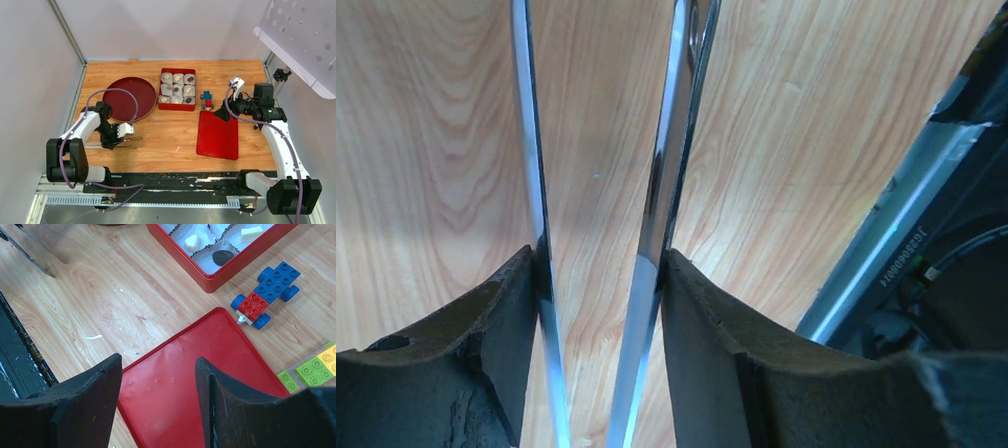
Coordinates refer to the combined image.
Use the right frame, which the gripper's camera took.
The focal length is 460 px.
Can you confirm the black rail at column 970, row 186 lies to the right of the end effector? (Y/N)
Y.
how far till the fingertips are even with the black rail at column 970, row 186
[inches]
1.6 in.
